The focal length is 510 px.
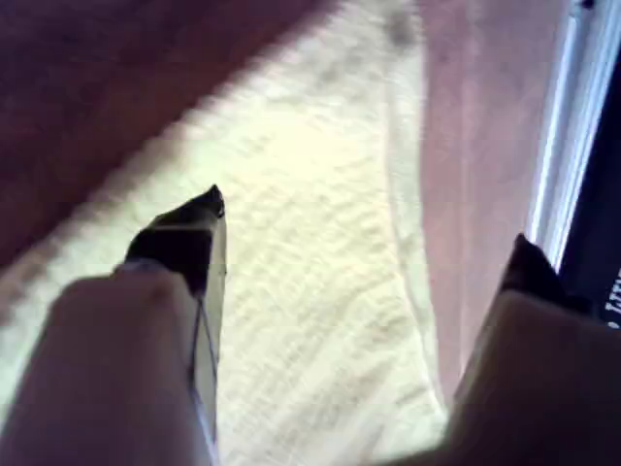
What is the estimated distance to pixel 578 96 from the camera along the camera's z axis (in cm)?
27.4

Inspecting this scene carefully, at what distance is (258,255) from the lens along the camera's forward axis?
4.80 inches

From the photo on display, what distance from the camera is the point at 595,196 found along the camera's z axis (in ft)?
1.32

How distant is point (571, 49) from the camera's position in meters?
0.25

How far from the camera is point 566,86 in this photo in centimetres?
26.9

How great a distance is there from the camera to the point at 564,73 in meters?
0.26

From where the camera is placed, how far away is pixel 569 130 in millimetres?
292

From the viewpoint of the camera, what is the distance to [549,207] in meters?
0.35
